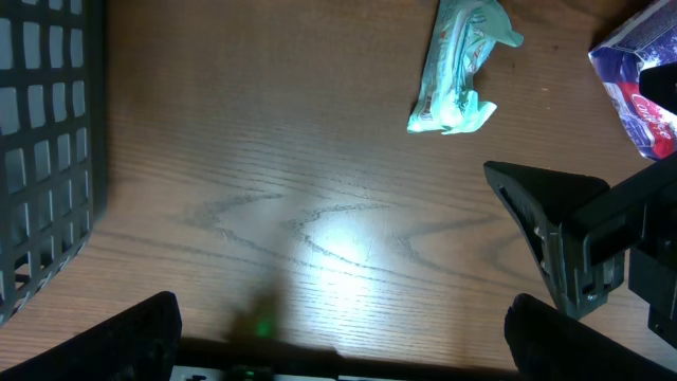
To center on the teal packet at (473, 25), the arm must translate right.
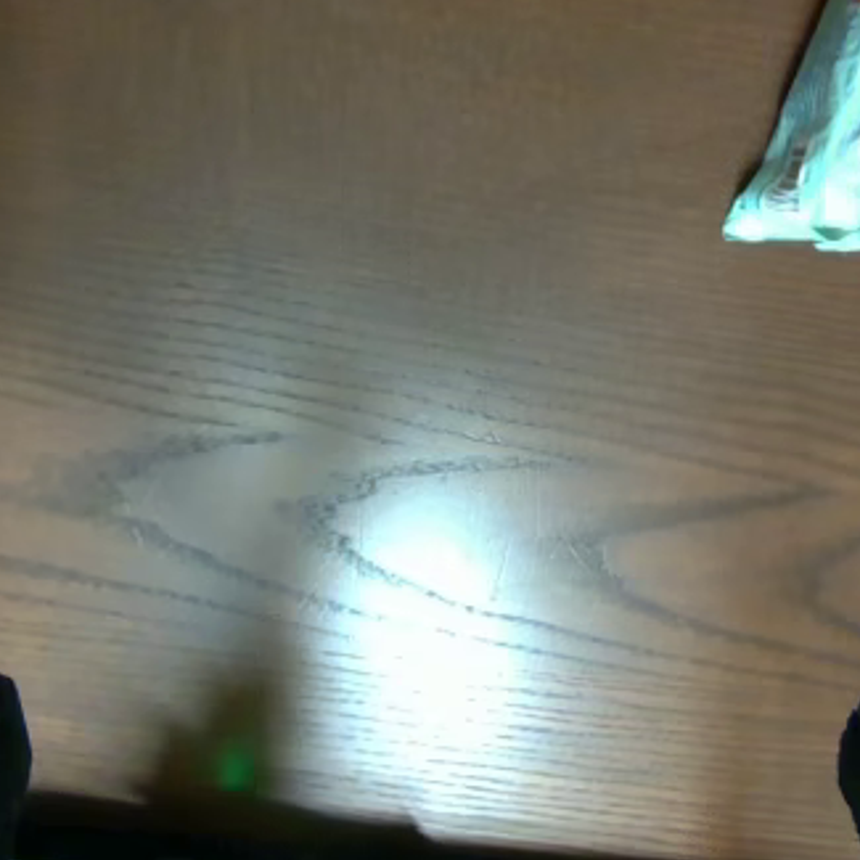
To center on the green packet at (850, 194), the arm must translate right.
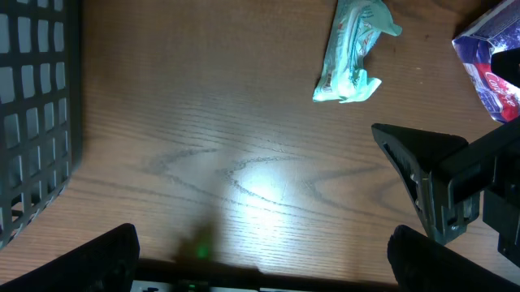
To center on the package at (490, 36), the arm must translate right.
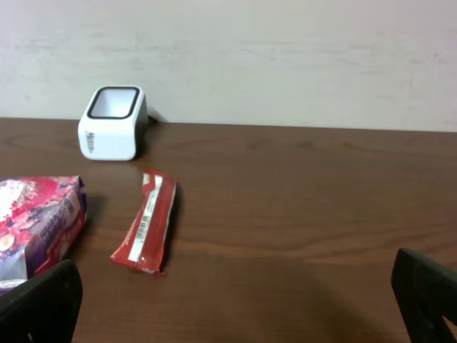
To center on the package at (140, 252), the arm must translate left.
